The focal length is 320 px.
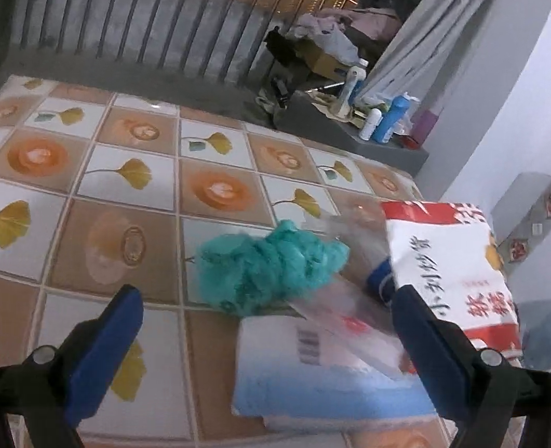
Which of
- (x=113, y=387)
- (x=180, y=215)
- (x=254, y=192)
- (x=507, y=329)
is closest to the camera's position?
(x=113, y=387)

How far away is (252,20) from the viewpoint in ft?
5.927

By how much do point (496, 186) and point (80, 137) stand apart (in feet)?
5.713

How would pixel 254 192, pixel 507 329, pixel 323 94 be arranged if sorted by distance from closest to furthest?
pixel 507 329 < pixel 254 192 < pixel 323 94

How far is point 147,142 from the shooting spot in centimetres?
33.9

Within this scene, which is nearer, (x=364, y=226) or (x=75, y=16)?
(x=364, y=226)

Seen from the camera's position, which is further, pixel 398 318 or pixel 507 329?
pixel 507 329

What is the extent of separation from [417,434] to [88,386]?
0.242 m

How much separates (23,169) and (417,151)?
1.248 m

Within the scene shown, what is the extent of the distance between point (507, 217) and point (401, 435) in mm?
1718

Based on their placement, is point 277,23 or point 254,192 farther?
point 277,23

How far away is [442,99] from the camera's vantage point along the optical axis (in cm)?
125.0

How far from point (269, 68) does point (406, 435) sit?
7.270 feet

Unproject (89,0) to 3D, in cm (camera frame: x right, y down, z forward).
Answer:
(-115.3, -137.7, 136.7)

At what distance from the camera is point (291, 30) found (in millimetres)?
1493

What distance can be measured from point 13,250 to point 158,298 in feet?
0.380

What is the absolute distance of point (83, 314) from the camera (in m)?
0.171

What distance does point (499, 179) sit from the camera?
52.29 inches

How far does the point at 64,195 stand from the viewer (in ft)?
0.754

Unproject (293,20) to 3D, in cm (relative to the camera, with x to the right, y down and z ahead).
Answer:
(13.3, -137.5, 185.1)

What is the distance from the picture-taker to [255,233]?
30.1cm

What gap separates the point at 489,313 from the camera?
0.208m

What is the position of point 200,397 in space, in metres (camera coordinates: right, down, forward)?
(-0.044, 0.105, 0.169)
